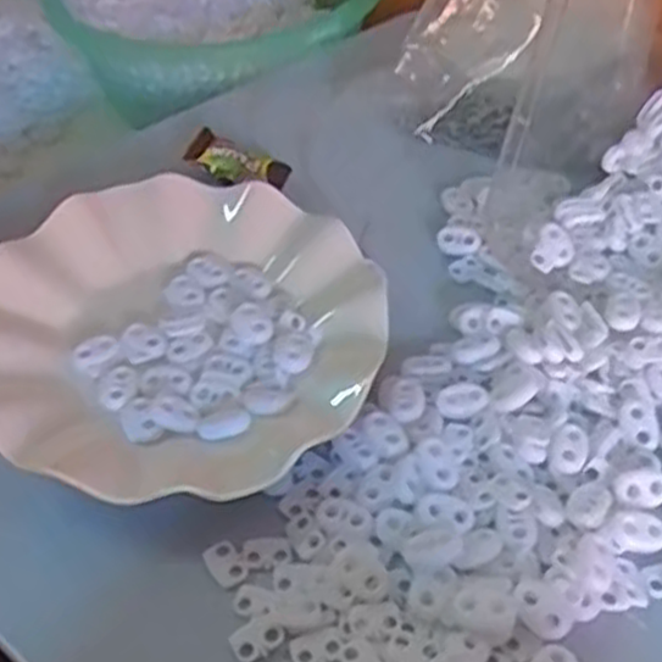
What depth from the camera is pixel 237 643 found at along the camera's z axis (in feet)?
1.051

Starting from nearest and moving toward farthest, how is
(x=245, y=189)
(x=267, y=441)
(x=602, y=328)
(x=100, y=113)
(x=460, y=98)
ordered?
1. (x=267, y=441)
2. (x=602, y=328)
3. (x=245, y=189)
4. (x=460, y=98)
5. (x=100, y=113)

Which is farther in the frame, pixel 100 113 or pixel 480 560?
pixel 100 113

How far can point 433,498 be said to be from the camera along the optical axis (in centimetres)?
35.2

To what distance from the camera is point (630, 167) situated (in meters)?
0.461

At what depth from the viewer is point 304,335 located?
15.85 inches

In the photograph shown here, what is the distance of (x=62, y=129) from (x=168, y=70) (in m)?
0.115

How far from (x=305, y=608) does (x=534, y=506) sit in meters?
0.094

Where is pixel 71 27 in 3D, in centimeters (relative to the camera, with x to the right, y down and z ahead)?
(-18.0, -21.0, 63.0)

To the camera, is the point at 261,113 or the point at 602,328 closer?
the point at 602,328

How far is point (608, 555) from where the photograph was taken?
1.097 feet

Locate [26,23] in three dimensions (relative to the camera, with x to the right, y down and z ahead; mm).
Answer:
(-238, -239, 708)

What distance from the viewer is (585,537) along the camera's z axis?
339mm

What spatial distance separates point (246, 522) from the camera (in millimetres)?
352

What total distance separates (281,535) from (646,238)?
0.230 m

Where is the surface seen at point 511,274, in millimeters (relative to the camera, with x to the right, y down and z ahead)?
(87, -27, 441)

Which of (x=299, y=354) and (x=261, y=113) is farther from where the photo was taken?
(x=261, y=113)

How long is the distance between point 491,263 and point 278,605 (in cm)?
20.7

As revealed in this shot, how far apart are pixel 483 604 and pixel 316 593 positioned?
58 mm

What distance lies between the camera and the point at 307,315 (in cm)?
42.1

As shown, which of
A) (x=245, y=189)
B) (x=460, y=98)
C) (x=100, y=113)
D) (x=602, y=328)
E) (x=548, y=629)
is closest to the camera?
(x=548, y=629)

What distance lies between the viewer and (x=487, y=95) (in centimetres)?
51.4

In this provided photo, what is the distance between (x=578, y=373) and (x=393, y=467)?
3.68 inches
